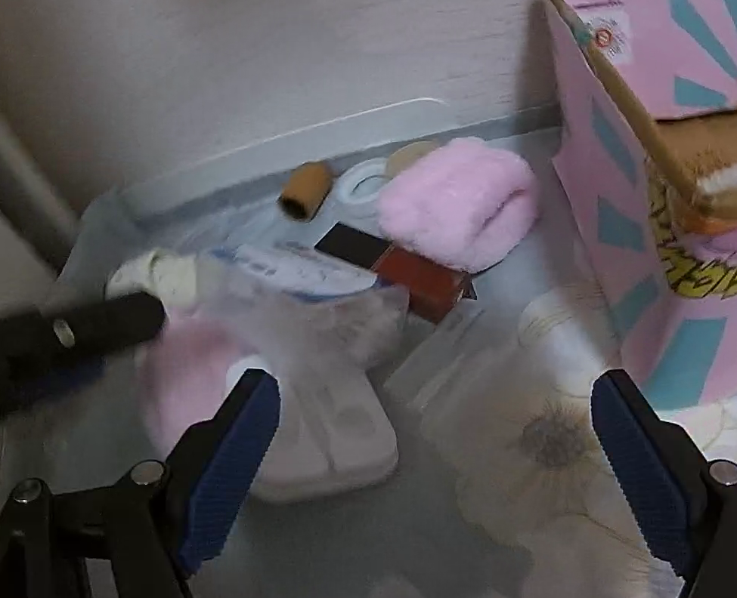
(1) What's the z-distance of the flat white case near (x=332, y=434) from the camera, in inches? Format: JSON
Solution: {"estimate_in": 6.5}
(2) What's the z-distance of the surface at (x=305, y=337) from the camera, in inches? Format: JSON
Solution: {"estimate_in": 7.1}
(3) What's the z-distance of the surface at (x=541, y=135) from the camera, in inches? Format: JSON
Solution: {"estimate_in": 9.2}
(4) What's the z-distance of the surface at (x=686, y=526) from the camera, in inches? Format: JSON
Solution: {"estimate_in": 2.3}
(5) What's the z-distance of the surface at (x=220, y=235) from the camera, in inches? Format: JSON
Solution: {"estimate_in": 11.5}
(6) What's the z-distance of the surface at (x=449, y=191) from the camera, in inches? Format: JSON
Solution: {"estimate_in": 7.7}
